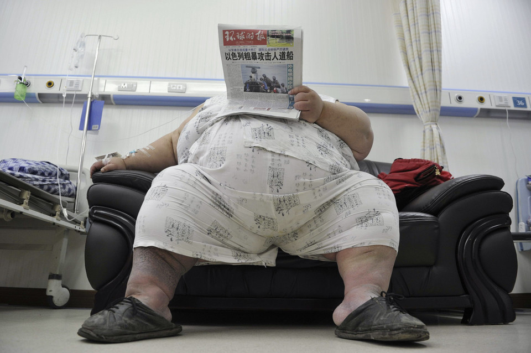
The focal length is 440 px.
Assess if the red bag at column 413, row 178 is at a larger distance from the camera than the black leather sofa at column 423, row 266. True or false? true
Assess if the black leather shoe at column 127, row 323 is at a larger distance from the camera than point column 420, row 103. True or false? false
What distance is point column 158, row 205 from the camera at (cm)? Depth: 142.6 cm.
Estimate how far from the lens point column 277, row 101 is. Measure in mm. 1665 mm.
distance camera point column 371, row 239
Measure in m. Point column 371, row 239 sits about 1.406 m away.
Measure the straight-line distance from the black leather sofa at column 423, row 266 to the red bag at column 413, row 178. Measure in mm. Close to 470 mm.
